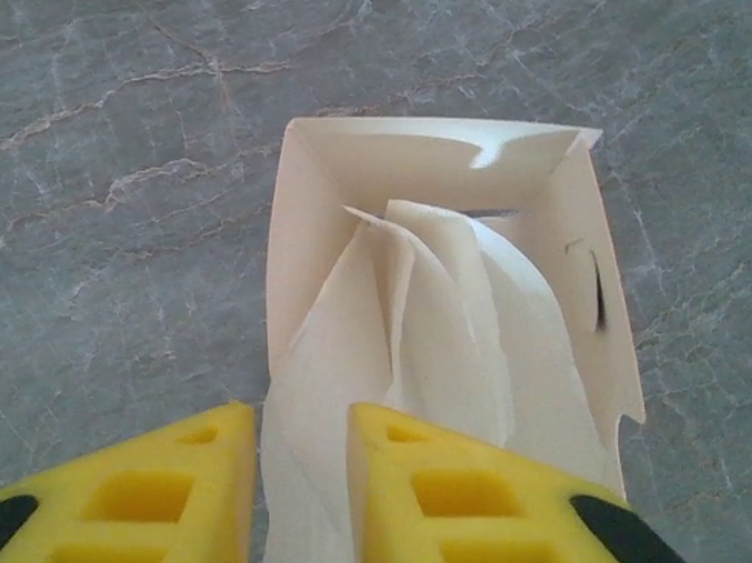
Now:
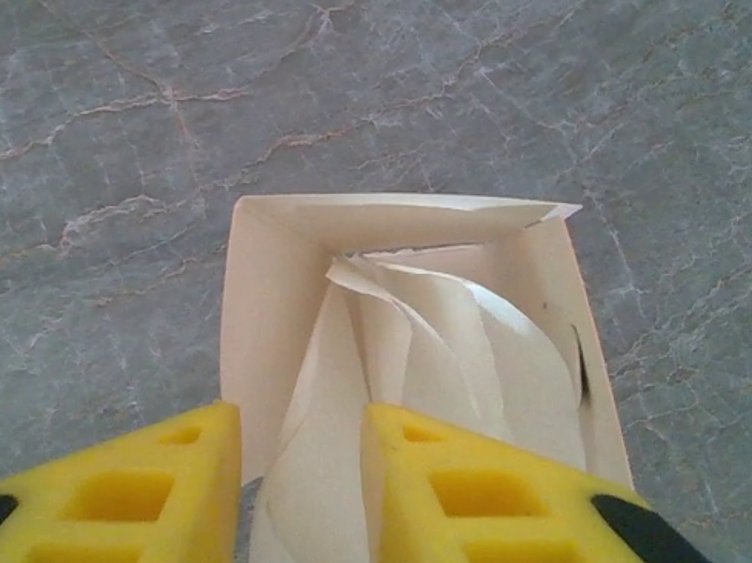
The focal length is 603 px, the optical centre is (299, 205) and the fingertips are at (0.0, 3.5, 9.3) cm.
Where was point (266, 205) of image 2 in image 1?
[310, 131]
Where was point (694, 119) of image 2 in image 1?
[722, 107]
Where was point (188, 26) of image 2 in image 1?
[235, 3]
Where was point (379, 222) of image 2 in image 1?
[409, 163]
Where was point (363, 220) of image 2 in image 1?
[395, 159]
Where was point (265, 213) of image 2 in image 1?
[309, 141]
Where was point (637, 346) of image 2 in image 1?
[657, 323]
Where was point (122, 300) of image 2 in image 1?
[161, 255]
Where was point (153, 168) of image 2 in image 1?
[196, 133]
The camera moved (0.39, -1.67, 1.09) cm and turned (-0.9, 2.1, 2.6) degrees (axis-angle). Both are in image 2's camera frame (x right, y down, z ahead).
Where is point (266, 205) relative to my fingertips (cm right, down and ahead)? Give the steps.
Match in image 1: (310, 131)
Lens distortion: small
Without the rotation = (310, 131) rotated by (0.9, -2.1, -2.6) degrees = (284, 121)
Shift in y = 121 − 205 = -84 px
Pixels from centre = 121 − 205 = -84 px
Depth = (focal length × move down − pixels from centre × move ahead) ÷ shift = (603 × (-1.67) − (-84) × 1.09) ÷ (-84) = (-1007.01 − (-91.56)) ÷ (-84) = -915.45 ÷ (-84) = 10.9 cm
Right of the camera = (x − centre x) × depth ÷ focal length = (266 − 299) × 10.9 ÷ 603 = -0.6 cm
Down from the camera = (y − centre y) × depth ÷ focal length = (205 − 205) × 10.9 ÷ 603 = 0.0 cm
From the fingertips = (right, down, depth) − fingertips = (-0.6, 0.0, 10.9) − (0.0, 3.5, 9.3) = (-0.6, -3.5, 1.6) cm
Between the fingers? no
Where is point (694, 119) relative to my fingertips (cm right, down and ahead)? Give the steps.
Match in image 1: (722, 107)
Lens distortion: small
Without the rotation = (722, 107) rotated by (0.9, -2.1, -2.6) degrees = (686, 82)
Shift in y = 82 − 119 = -37 px
Pixels from centre = 82 − 205 = -123 px
Depth = (focal length × move down − pixels from centre × move ahead) ÷ shift = (603 × (-1.67) − (-123) × 1.09) ÷ (-37) = (-1007.01 − (-134.07)) ÷ (-37) = -872.94 ÷ (-37) = 23.6 cm
Right of the camera ≈ 15.6 cm
Down from the camera ≈ -3.4 cm
From the fingertips = (right, down, depth) − fingertips = (15.6, -3.4, 23.6) − (0.0, 3.5, 9.3) = (15.6, -6.9, 14.3) cm
Between the fingers? no
